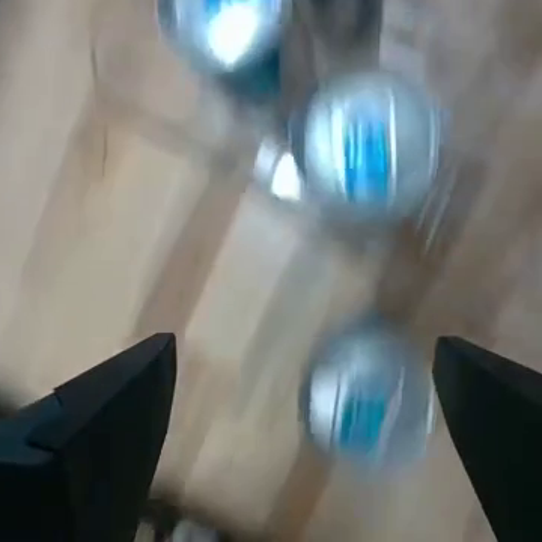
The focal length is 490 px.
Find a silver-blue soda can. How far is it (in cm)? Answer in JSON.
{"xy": [366, 142], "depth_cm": 16.5}
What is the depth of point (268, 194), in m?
0.314
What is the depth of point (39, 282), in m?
0.348
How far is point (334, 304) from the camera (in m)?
0.312
